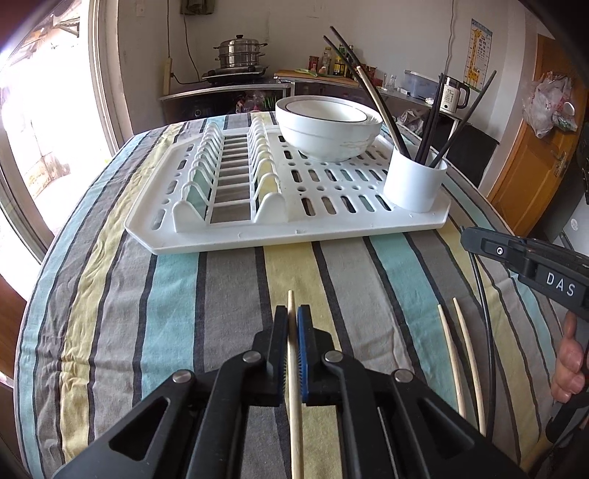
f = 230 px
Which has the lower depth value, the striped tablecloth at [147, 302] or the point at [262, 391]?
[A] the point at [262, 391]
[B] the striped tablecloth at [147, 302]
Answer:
[A] the point at [262, 391]
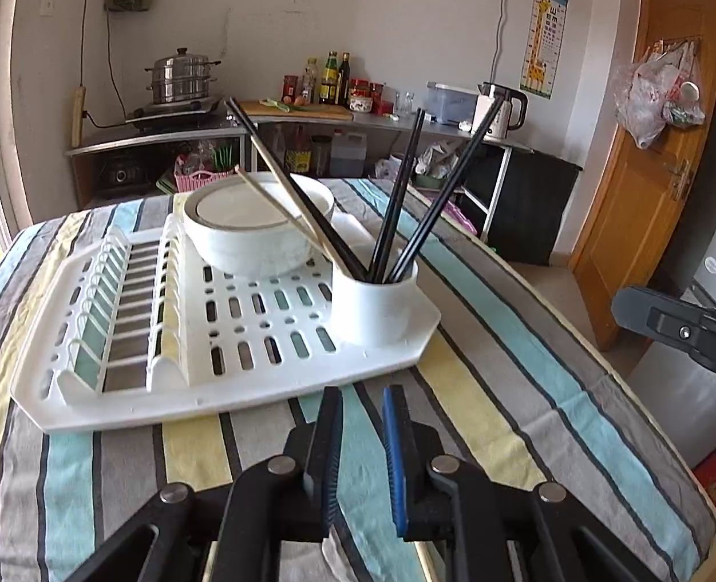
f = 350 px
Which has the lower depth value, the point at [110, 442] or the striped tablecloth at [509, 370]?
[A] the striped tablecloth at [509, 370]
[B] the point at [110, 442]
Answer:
[B] the point at [110, 442]
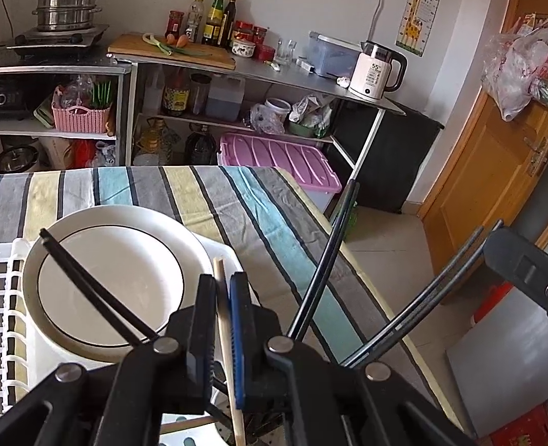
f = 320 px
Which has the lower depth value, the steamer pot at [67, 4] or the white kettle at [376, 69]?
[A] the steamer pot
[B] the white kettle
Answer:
[A] the steamer pot
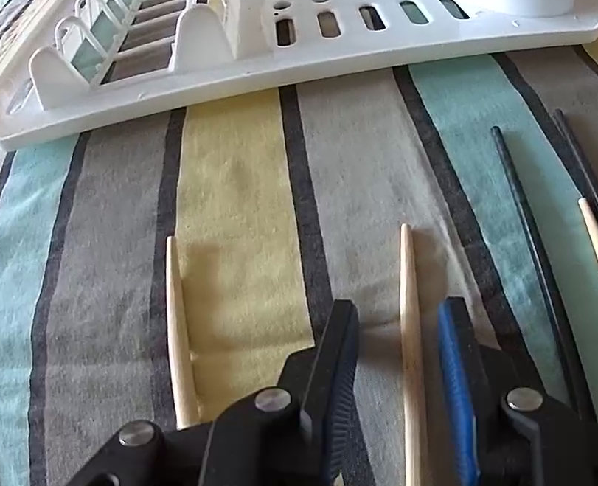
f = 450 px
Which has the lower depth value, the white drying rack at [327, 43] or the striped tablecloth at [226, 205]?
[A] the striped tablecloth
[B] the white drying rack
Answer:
[A] the striped tablecloth
